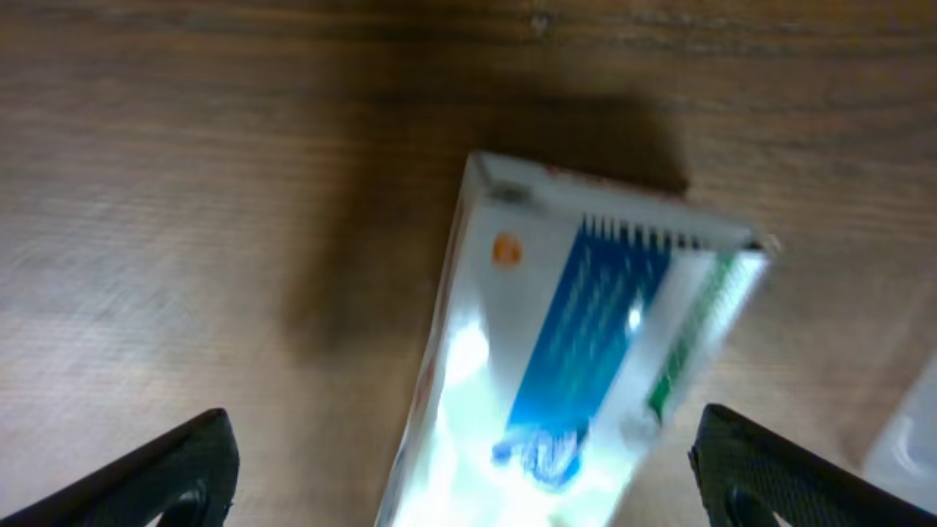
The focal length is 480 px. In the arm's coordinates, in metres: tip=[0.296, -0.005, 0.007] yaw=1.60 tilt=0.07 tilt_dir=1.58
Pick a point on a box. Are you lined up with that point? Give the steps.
Box: pixel (600, 275)
Spot straight below the gripper: (466, 433)
Gap right in the image ~ 0.016 m
Gap up in the image ~ 0.043 m
Image right, in the arm's axes = (cos(yaw), sin(yaw)) = (cos(1.60), sin(1.60)) = (-0.029, 1.000)
Image up, in the arm's axes = (-sin(yaw), cos(yaw)) = (-1.000, -0.029)
Move = gap right * image right + gap up * image up = 0.016 * (-0.029, 1.000) + 0.043 * (-1.000, -0.029) = (-0.043, 0.015) m
Goal = tip + move = (0.296, -0.005) + (-0.043, 0.015) = (0.253, 0.010) m
Distance to move = sqrt((-0.043)**2 + 0.015**2) = 0.046 m
Lined up (within 0.02 m)? 0.046 >= 0.02, so no
